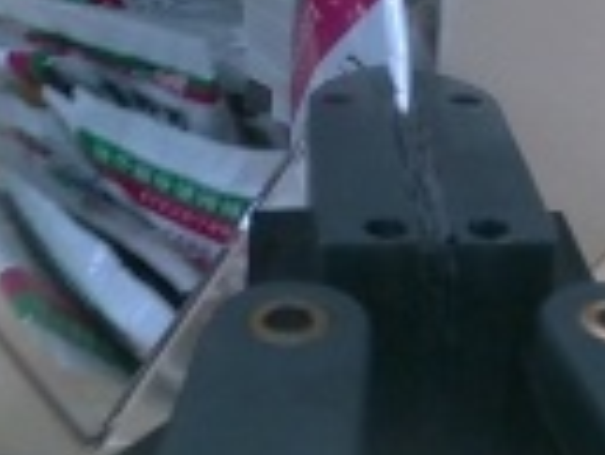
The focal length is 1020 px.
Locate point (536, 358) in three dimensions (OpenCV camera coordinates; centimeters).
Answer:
(1.7, 0.9, 7.4)

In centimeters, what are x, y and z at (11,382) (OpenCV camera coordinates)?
(-8.2, 4.3, 29.7)

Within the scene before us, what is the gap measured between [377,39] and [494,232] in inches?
1.68

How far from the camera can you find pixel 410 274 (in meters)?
0.082

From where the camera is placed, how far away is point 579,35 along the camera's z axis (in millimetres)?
218

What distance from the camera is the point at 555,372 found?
0.233ft

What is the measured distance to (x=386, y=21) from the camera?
0.388 ft

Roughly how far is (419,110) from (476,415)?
3.5 centimetres

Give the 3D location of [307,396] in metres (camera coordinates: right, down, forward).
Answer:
(0.000, 0.010, 0.065)

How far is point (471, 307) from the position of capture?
3.23 inches

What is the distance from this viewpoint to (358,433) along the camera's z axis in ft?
0.204

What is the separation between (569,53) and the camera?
0.219 meters

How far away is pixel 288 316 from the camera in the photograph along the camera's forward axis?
7.5 cm

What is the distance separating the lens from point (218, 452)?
60 mm
